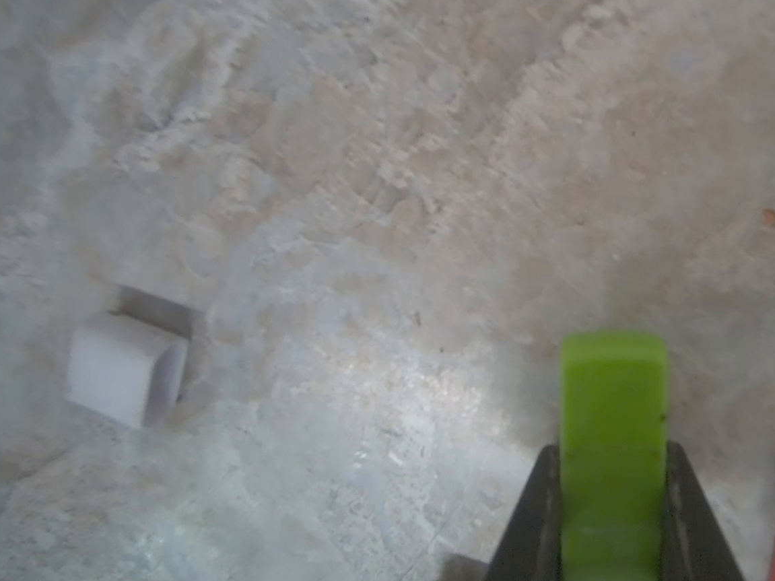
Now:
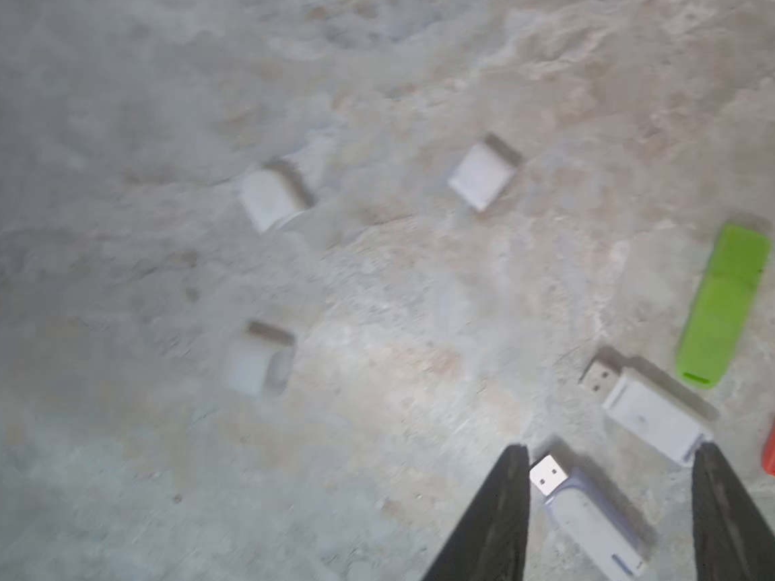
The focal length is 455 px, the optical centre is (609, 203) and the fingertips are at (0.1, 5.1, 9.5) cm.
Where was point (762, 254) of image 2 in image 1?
[657, 386]
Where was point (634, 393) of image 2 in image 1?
out of view
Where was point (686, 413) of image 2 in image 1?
out of view
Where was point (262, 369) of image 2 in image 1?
out of view
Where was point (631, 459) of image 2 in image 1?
out of view
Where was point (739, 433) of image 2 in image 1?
out of view
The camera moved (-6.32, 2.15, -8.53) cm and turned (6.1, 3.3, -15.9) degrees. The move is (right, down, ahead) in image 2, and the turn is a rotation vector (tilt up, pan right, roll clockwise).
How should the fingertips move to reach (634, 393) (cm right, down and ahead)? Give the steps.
In image 1: out of view, so can't triangulate
Depth ≈ 17.6 cm
Right of the camera ≈ 1.0 cm
Down from the camera ≈ 6.8 cm
Offset = (right, down, depth) − fingertips = (1.0, 6.8, 17.6) − (0.1, 5.1, 9.5) = (0.9, 1.7, 8.1) cm
Between the fingers? no
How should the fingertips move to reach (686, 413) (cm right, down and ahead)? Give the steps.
In image 1: out of view, so can't triangulate
Depth ≈ 17.7 cm
Right of the camera ≈ 3.0 cm
Down from the camera ≈ 7.6 cm
Offset = (right, down, depth) − fingertips = (3.0, 7.6, 17.7) − (0.1, 5.1, 9.5) = (2.9, 2.5, 8.2) cm
Between the fingers? no
